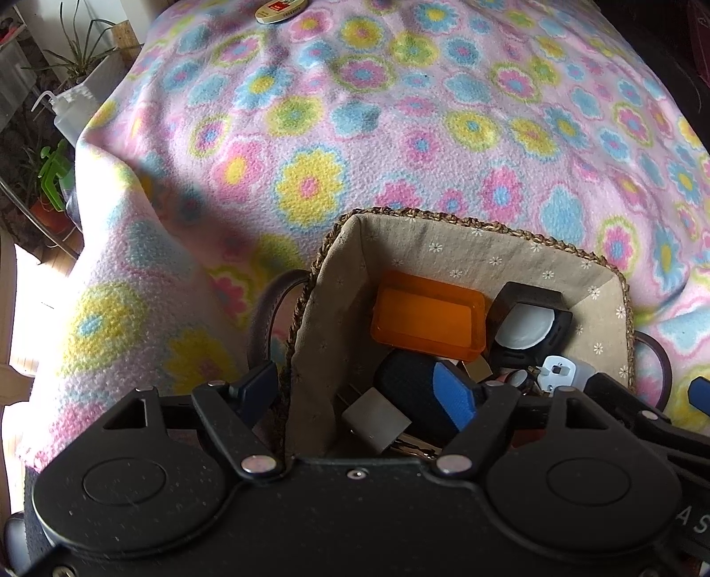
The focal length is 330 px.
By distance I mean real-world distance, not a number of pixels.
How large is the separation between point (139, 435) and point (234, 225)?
0.231 metres

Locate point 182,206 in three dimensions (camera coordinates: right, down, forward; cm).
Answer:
(-16.1, -7.5, 26.8)

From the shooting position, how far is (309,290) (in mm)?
197

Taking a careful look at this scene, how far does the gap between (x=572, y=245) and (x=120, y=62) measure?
74.7cm

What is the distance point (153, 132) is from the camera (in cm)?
26.5

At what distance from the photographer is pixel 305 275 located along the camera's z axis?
195 mm

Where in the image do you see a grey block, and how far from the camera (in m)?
[377, 422], 0.214 m

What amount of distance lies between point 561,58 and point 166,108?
19.92 inches

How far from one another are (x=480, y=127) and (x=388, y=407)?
0.791 feet

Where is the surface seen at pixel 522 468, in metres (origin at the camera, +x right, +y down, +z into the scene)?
(0.034, 0.037, 0.055)

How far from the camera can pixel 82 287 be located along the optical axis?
0.422ft

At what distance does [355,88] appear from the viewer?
278mm

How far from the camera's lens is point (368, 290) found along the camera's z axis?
263 mm

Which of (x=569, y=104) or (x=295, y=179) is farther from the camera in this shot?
(x=569, y=104)

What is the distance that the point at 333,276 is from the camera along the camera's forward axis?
0.695 ft

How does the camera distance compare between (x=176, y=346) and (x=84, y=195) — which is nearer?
(x=176, y=346)

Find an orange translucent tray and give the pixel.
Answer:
(426, 315)

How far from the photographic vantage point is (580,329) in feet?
0.755

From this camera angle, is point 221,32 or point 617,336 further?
point 221,32
